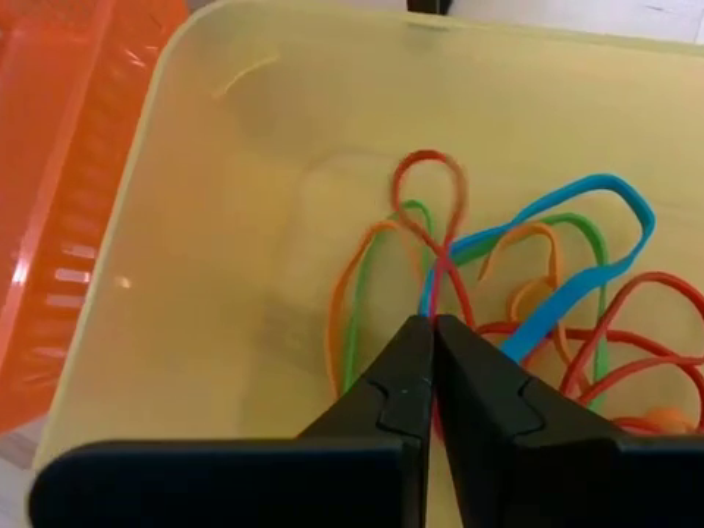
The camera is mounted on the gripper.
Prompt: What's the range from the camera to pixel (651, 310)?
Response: 13 centimetres

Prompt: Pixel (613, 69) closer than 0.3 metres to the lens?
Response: Yep

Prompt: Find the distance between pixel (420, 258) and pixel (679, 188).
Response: 8 centimetres

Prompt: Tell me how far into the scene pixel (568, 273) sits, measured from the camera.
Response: 14 centimetres

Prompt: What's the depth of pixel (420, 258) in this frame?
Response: 15 centimetres

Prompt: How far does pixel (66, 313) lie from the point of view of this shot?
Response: 14 centimetres

